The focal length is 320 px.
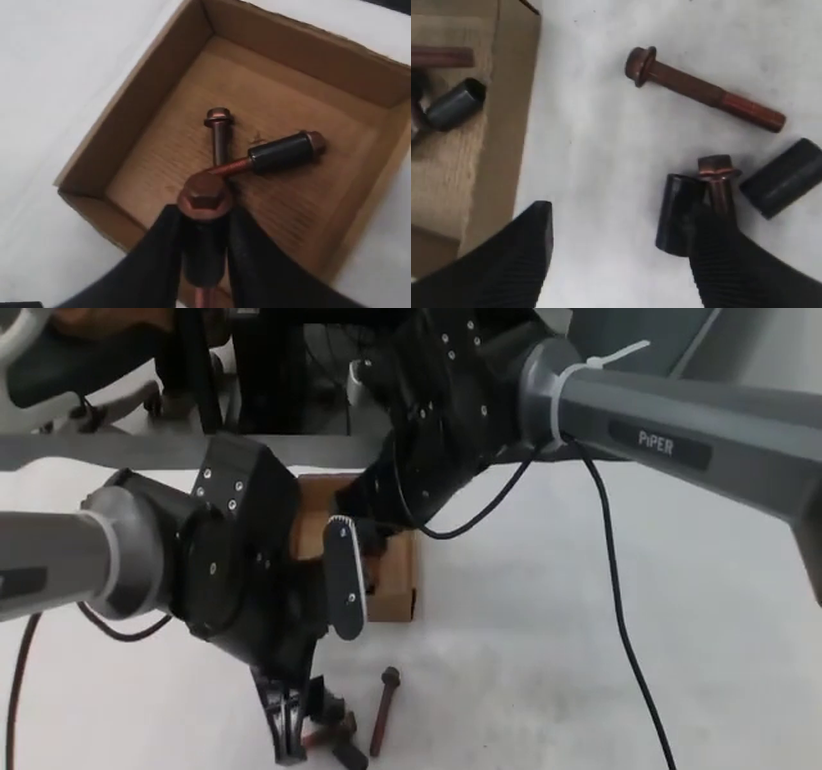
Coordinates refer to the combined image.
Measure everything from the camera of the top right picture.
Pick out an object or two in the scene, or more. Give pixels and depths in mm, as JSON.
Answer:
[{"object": "short-looking bolt", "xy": [718, 168], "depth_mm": 139}, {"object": "loose bolt", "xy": [702, 90], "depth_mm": 146}, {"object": "sleeve", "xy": [678, 212], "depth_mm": 141}]

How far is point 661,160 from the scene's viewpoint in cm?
16.1

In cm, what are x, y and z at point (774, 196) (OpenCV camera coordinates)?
(6.4, 2.3, 13.1)

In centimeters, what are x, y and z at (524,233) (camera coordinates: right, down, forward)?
(-2.6, 2.6, 9.0)

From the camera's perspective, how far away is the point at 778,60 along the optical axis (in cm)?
14.5

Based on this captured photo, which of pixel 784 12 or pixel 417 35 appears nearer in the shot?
pixel 784 12

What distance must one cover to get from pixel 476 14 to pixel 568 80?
0.237ft

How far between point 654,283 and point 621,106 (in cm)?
9.2

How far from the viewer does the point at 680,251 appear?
14.1 centimetres

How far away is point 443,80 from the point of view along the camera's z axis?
8.01 inches

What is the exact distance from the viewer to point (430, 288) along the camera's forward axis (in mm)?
63

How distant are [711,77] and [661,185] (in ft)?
0.191

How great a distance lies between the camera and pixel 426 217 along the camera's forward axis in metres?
0.207

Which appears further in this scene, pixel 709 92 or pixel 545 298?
pixel 545 298

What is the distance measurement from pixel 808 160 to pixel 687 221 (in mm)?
55

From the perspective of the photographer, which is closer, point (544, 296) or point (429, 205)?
point (544, 296)

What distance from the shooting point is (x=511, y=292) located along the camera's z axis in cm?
8.0

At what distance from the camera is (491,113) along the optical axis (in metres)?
0.153
